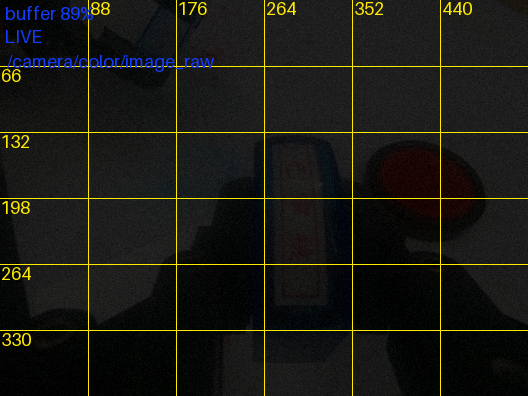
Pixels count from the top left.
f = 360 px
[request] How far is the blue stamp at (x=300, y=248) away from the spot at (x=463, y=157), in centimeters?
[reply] About 20.6 cm
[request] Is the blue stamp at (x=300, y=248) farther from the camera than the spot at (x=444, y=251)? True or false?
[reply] False
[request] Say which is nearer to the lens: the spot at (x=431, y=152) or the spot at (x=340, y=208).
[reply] The spot at (x=340, y=208)
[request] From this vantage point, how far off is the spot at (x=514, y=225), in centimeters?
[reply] About 20.9 cm
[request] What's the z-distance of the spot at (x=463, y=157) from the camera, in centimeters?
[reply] About 24.2 cm
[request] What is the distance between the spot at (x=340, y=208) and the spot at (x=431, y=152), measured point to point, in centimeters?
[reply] About 16.5 cm
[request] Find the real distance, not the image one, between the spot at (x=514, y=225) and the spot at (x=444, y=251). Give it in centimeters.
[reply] About 5.1 cm
